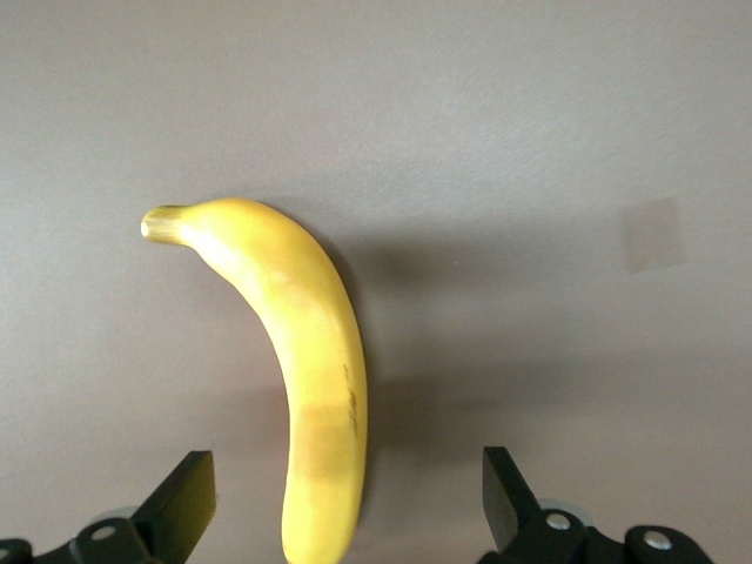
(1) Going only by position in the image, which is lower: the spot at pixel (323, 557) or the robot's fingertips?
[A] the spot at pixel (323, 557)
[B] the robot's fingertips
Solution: [A] the spot at pixel (323, 557)
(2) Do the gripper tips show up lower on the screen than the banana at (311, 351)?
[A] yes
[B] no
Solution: [A] yes
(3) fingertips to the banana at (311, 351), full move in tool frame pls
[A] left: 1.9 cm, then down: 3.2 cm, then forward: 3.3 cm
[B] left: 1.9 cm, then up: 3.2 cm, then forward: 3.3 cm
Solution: [B] left: 1.9 cm, then up: 3.2 cm, then forward: 3.3 cm
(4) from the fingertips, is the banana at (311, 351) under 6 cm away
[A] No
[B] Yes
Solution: [B] Yes
